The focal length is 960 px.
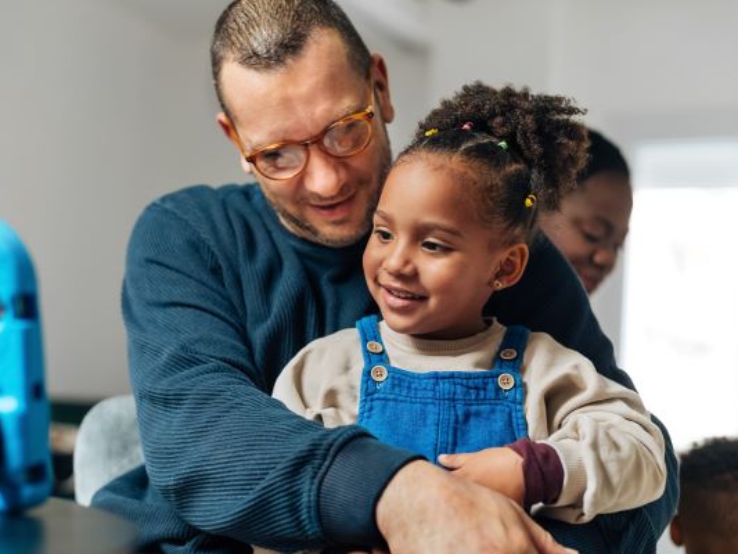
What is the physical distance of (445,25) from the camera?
4.93 meters

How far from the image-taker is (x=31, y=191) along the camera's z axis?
3.92 metres

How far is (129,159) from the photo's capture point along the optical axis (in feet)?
15.0

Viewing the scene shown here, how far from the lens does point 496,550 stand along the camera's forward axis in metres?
0.80

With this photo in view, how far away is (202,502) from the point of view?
0.94 meters

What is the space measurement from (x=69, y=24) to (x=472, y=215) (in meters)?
3.52

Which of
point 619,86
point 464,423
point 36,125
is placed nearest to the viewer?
point 464,423

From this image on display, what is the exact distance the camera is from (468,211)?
42.4 inches

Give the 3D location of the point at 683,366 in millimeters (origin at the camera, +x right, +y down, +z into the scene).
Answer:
(1448, 412, 4432)

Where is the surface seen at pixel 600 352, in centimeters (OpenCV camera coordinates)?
(29, 10, 122)

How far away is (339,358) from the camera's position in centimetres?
111

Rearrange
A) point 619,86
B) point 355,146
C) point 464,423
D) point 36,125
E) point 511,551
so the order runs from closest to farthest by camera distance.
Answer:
point 511,551, point 464,423, point 355,146, point 36,125, point 619,86

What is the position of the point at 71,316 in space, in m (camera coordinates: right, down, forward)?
(-1.27, 0.17, 4.13)

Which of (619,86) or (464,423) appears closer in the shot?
(464,423)

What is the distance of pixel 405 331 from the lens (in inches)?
42.6

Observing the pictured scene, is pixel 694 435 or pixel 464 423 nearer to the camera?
pixel 464 423

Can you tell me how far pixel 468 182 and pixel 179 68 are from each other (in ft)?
13.8

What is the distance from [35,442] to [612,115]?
4.41 meters

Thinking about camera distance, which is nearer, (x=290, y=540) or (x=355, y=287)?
(x=290, y=540)

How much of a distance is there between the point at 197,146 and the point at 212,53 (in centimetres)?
376

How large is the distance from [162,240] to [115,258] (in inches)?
131

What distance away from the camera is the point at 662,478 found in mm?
1018

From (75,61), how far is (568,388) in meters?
3.62
